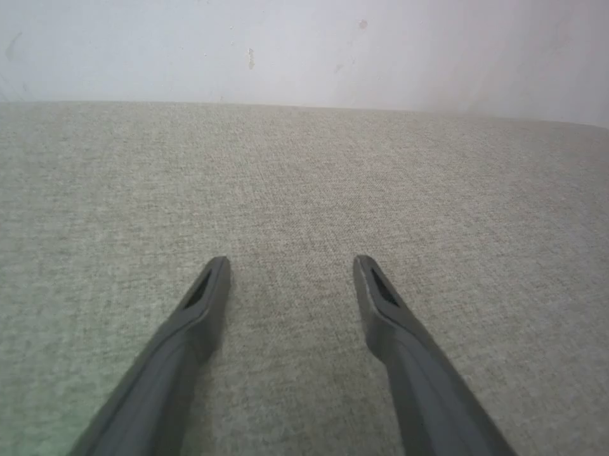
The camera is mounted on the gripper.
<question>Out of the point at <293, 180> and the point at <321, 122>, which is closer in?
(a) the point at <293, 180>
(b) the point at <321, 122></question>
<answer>(a) the point at <293, 180></answer>
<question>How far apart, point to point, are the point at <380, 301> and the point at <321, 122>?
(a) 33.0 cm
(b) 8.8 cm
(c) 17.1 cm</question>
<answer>(c) 17.1 cm</answer>
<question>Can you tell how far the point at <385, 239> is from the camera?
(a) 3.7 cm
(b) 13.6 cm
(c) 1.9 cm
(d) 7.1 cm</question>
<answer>(b) 13.6 cm</answer>
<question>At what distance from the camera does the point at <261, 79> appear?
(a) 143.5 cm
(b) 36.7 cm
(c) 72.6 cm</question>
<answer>(b) 36.7 cm</answer>
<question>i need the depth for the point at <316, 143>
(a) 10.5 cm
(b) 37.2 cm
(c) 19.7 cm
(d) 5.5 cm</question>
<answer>(c) 19.7 cm</answer>
